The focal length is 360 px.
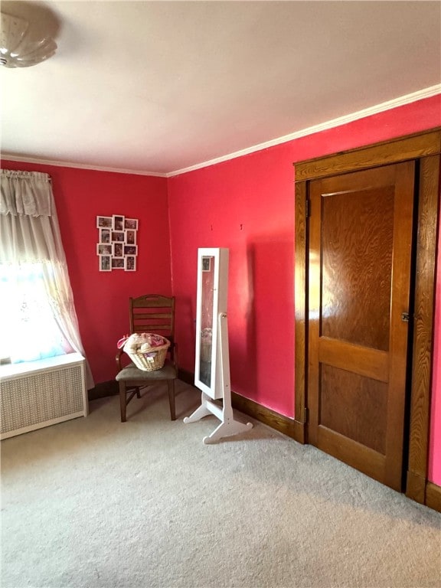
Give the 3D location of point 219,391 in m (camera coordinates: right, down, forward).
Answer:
(-0.01, 0.78, 2.87)

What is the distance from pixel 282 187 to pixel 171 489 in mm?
2221

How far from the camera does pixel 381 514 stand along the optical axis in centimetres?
201

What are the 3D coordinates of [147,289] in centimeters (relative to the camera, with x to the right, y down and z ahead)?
(-80, -5, 392)

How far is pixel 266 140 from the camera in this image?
268 centimetres

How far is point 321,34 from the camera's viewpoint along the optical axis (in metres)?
1.32

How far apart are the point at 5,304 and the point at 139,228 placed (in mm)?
1449

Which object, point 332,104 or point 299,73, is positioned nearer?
point 299,73

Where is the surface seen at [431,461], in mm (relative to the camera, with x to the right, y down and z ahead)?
(1201, 952, 2035)

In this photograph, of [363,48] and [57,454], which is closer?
[363,48]

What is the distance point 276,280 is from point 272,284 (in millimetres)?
45

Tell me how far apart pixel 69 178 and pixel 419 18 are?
9.66 feet

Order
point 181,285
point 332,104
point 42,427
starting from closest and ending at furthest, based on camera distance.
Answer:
point 332,104, point 42,427, point 181,285

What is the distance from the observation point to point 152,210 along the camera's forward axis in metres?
3.85

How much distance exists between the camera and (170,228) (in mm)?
3986

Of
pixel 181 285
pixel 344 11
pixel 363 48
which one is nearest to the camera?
pixel 344 11

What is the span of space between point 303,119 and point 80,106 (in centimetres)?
132

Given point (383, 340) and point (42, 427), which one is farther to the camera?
point (42, 427)

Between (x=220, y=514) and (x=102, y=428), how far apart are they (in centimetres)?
141

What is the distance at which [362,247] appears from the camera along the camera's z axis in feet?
7.27

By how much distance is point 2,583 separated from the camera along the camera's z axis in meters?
1.66

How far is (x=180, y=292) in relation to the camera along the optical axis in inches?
157

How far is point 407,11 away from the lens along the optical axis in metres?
1.21
